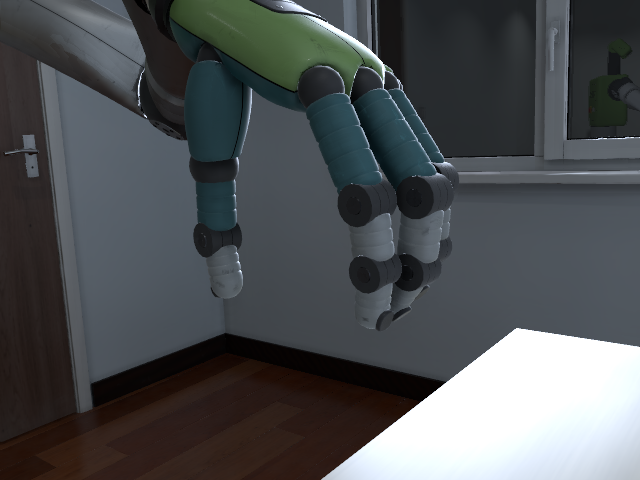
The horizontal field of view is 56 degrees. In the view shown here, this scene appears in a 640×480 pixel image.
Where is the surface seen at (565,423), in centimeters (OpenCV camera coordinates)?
(21.8, 16.3, 53.0)

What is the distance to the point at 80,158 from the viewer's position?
2.29m

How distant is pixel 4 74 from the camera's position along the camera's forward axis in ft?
6.73

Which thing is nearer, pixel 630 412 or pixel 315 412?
pixel 630 412

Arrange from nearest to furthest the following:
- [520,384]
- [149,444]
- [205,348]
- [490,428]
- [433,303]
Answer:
[490,428] < [520,384] < [149,444] < [433,303] < [205,348]

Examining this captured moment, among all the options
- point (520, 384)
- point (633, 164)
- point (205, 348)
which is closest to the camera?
point (520, 384)

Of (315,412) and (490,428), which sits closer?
(490,428)

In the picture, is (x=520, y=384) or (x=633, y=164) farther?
(x=633, y=164)

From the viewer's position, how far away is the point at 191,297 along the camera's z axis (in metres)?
2.77

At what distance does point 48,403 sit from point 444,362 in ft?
4.92

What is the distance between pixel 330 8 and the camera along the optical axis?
2305mm

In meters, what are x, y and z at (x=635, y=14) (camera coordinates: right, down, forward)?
(1.697, -1.213, 3.213)

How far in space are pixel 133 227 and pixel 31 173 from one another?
477mm

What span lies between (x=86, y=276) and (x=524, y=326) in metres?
1.65

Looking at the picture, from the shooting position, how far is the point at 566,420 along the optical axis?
1.755 feet

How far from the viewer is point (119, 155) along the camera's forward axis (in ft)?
7.96

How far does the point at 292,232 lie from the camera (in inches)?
102.25

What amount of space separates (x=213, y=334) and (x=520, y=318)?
149.1 cm

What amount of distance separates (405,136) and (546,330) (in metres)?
1.94

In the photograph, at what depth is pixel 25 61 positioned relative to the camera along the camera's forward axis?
6.903 ft

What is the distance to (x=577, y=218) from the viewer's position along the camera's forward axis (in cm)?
187.4

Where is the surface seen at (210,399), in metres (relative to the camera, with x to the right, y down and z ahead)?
(-0.444, 0.647, 2.422)

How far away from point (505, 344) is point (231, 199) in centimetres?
55.3
